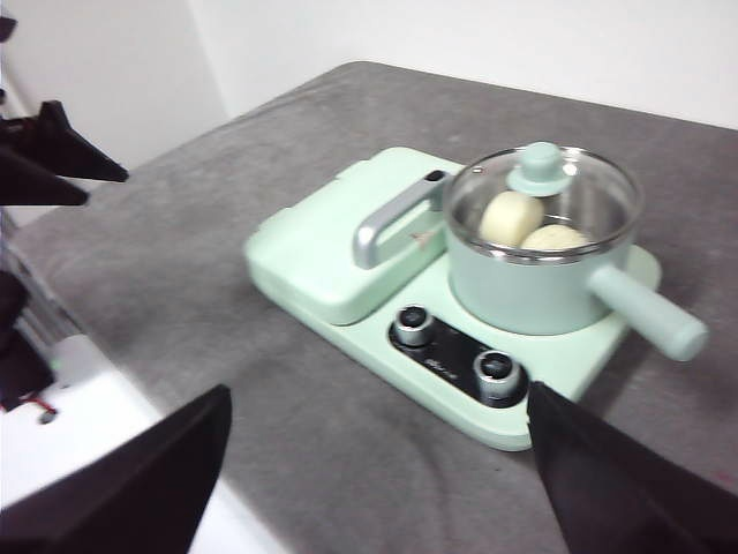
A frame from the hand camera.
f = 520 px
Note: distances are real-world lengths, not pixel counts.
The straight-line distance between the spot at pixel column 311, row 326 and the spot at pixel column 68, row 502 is 17.4 inches.
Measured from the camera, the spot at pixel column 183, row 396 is 20.5 inches away.
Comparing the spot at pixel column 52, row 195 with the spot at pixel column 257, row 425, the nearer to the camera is the spot at pixel column 52, row 195.
